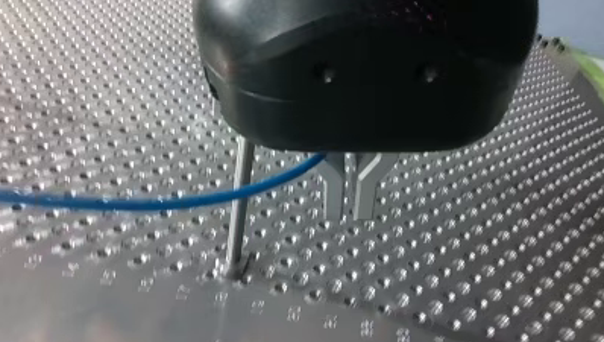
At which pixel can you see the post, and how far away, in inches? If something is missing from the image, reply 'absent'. (x=239, y=209), 9.4 inches
